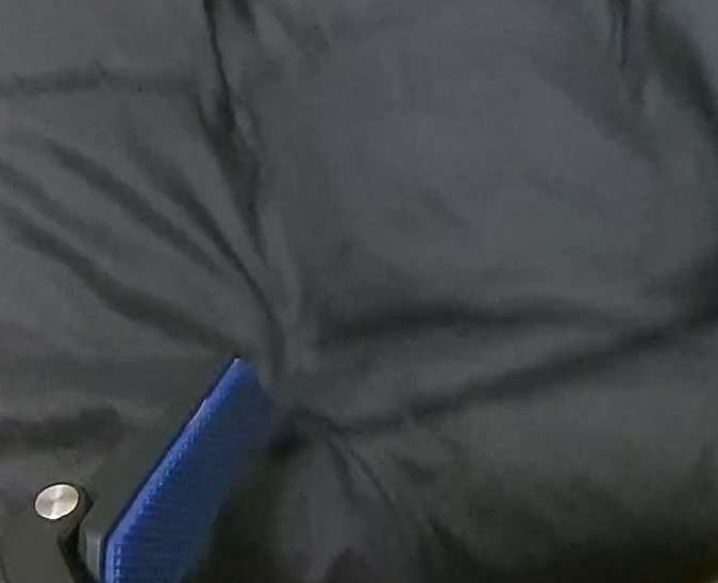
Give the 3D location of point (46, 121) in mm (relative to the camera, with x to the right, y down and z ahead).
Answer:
(-97, -45, 179)

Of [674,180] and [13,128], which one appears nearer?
[674,180]

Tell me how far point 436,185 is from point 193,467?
0.08 meters

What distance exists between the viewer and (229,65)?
179mm

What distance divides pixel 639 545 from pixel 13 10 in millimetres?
254

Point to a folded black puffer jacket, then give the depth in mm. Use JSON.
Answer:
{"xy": [496, 152], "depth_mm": 148}

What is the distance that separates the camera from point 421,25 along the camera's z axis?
16.7 cm

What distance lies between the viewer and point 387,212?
0.14 metres

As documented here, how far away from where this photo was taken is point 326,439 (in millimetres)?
134

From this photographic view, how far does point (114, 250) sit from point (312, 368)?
0.06 m

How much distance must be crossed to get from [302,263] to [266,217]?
0.02 meters

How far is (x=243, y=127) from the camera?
0.17 m

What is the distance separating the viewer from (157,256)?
0.518 ft

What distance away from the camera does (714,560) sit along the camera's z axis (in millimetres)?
125

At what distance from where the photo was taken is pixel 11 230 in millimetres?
165

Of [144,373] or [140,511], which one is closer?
[140,511]

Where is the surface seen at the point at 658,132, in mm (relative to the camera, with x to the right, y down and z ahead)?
(75, -40, 151)

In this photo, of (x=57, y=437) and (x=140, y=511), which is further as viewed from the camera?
(x=57, y=437)
